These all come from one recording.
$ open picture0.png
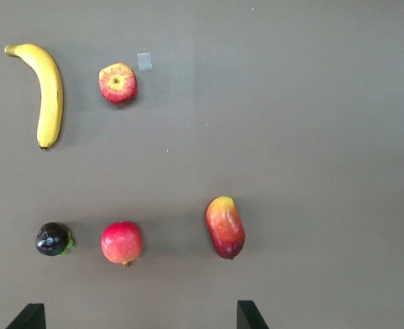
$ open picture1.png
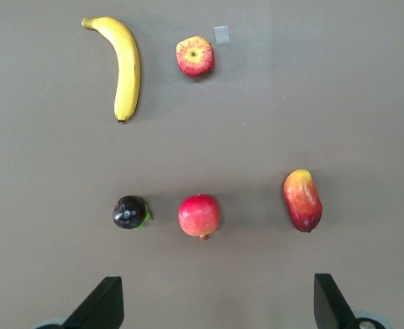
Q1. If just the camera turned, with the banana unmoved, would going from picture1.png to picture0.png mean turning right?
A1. Yes.

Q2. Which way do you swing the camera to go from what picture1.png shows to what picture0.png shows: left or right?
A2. Right.

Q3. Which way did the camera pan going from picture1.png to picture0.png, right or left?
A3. Right.

